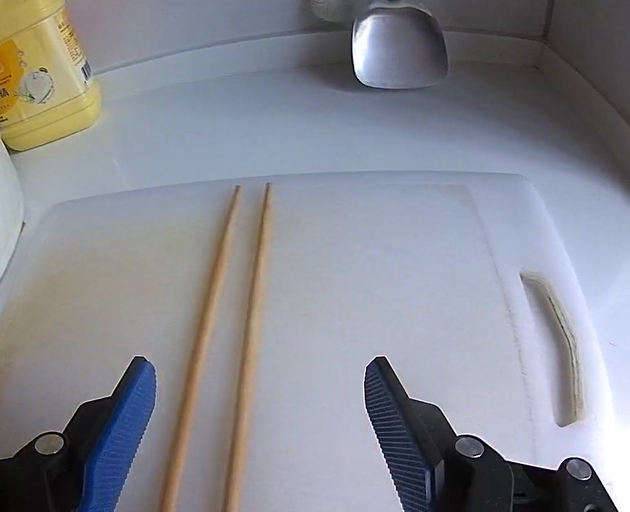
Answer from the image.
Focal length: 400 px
Q: As seen in the photo, which lies farther from the camera: pixel (302, 133) or pixel (548, 470)?
A: Pixel (302, 133)
Q: Which lies at the greater depth: pixel (491, 502) or pixel (96, 88)?
A: Pixel (96, 88)
Q: need distance pixel (300, 338) to pixel (548, 470)
A rough figure will do.
A: About 147 millimeters
Q: Does pixel (584, 132) lie farther from the camera than pixel (300, 338)?
A: Yes
Q: How far is pixel (527, 409) from where the picture was taken? A rough figure will do.
A: About 174 millimeters
